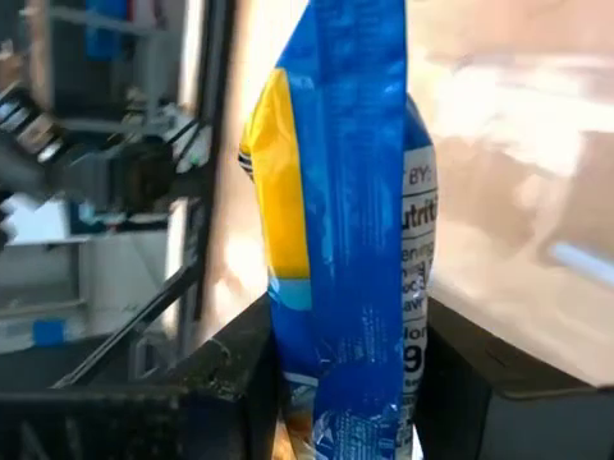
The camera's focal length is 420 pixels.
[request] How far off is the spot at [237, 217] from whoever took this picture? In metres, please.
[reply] 0.54 metres
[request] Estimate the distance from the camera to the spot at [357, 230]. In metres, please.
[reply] 0.07 metres
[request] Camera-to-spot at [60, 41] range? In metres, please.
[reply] 2.95 metres
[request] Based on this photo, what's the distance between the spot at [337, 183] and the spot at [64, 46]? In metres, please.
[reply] 3.66 metres
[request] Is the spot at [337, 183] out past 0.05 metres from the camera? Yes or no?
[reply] yes
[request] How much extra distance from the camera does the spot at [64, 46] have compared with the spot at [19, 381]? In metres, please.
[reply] 0.42 metres
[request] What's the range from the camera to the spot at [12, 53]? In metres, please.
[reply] 2.84 metres
